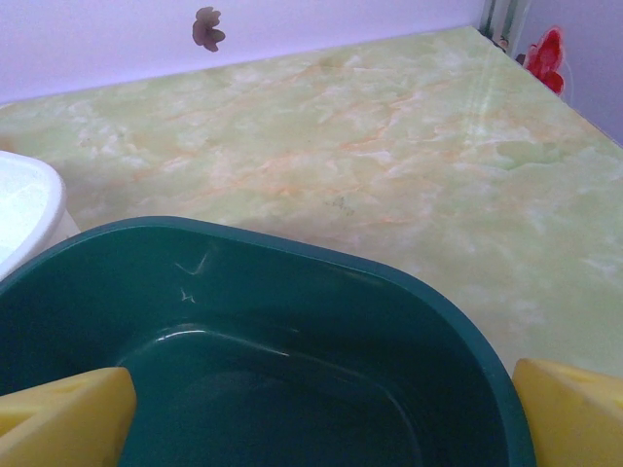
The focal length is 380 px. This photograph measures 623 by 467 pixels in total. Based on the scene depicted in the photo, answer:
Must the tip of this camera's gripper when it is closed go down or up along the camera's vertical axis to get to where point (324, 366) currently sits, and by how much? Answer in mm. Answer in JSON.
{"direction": "down", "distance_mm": 18}

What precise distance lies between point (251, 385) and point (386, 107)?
0.232 metres

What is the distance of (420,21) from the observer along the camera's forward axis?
0.414 m

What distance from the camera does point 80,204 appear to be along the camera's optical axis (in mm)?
252

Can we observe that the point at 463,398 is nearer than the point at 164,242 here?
Yes

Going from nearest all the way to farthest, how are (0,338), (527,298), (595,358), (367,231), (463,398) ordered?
1. (463,398)
2. (0,338)
3. (595,358)
4. (527,298)
5. (367,231)

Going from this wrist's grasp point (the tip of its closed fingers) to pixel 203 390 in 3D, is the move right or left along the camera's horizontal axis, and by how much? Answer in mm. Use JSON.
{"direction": "left", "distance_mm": 48}

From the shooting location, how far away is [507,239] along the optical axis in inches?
7.96

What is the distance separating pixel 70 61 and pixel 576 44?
19.24 inches

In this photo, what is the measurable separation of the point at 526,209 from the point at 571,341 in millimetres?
80

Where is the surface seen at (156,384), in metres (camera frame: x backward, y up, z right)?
(-0.161, -0.064, -0.068)

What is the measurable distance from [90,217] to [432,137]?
0.237 metres

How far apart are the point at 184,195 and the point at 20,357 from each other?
13.7 centimetres

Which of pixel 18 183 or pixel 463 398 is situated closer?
pixel 463 398

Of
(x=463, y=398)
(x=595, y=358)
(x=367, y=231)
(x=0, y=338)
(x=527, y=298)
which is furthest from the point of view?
(x=367, y=231)

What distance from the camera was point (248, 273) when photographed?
0.456 ft

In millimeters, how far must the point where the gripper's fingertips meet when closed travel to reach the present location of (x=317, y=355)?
66

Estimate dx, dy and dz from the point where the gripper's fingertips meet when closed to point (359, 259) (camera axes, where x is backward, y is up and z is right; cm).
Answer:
(-2.6, 2.9, 1.3)

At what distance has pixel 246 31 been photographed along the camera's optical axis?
39.2 centimetres

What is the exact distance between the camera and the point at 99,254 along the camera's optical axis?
141 mm

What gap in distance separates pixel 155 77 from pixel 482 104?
0.325m

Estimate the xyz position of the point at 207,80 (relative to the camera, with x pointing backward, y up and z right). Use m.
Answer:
(-0.357, 0.146, -0.101)

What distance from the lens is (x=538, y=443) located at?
8.3 centimetres

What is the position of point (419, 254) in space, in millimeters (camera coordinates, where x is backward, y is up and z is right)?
(-201, -11, 56)

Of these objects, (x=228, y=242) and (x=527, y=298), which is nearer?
(x=228, y=242)

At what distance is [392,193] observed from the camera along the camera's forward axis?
0.234 metres

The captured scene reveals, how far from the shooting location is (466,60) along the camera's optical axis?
13.37 inches
